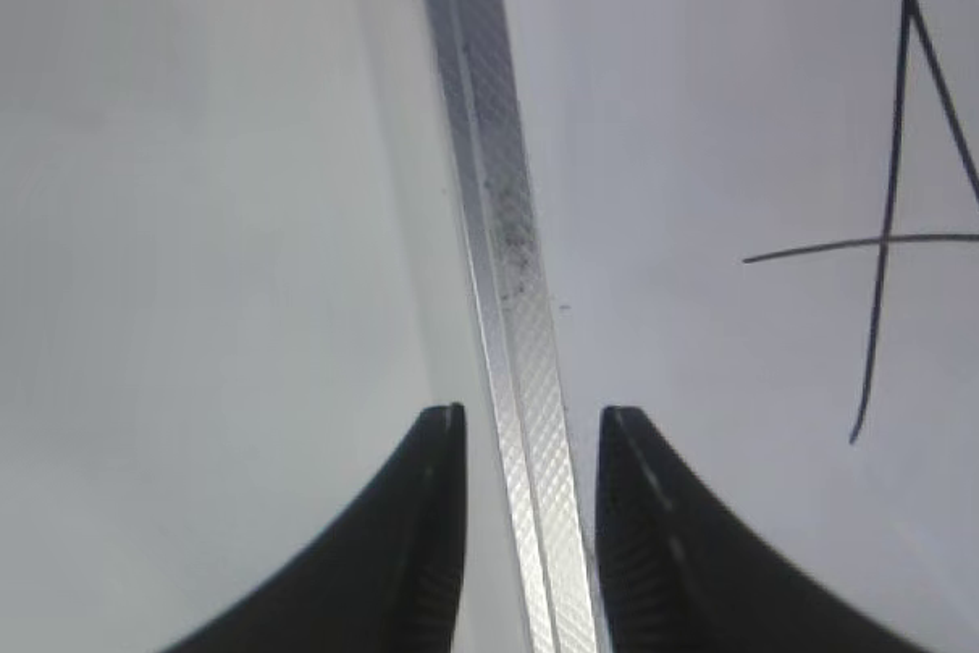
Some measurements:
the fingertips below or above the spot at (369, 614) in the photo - Above.
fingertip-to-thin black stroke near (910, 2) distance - 14.1 cm.
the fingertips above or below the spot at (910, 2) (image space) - Below.
